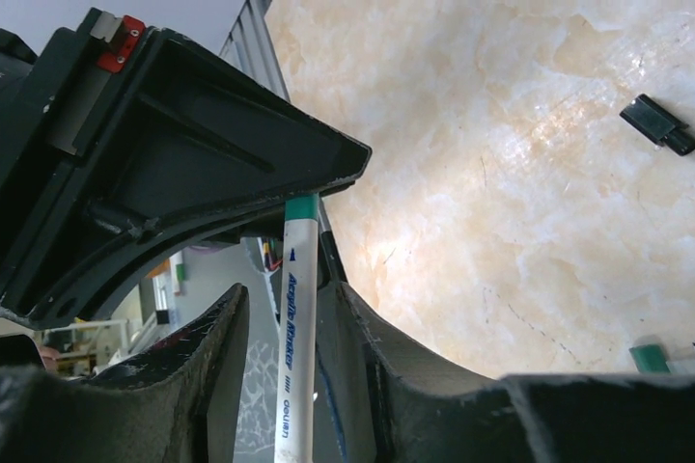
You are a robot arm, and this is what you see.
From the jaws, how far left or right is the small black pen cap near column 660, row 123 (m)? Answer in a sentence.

In the left-right direction, the small black pen cap near column 660, row 123 is displaced from the claw by 0.170 m to the right.

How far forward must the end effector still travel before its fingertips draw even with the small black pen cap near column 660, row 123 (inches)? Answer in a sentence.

Looking down the gripper's axis, the fingertips are behind the small black pen cap near column 660, row 123 by 3.2 in.

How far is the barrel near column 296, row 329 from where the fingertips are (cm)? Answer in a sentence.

The barrel near column 296, row 329 is located 1.8 cm from the end effector's fingertips.

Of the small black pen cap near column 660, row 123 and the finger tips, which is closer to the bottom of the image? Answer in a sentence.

The finger tips are nearer the bottom of the image than the small black pen cap near column 660, row 123.

